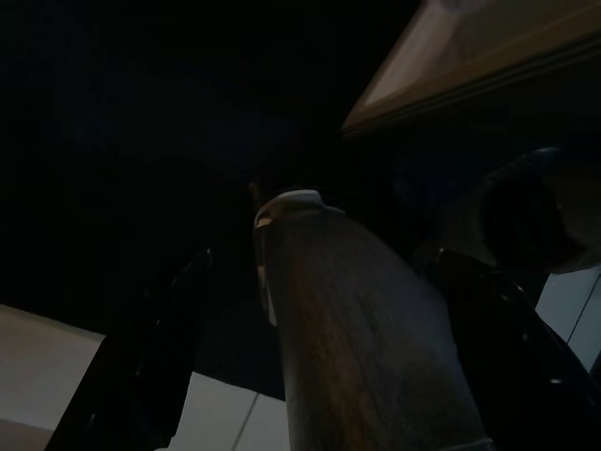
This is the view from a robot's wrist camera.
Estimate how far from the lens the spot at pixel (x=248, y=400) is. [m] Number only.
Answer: 0.512
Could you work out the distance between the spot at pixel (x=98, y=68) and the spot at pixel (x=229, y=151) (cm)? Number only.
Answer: 16.4
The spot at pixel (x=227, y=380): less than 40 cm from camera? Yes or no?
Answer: no
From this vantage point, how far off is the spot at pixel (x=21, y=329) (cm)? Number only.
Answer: 43.7
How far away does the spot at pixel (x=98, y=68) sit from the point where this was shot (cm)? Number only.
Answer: 41.2
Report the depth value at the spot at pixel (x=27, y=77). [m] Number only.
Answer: 0.398
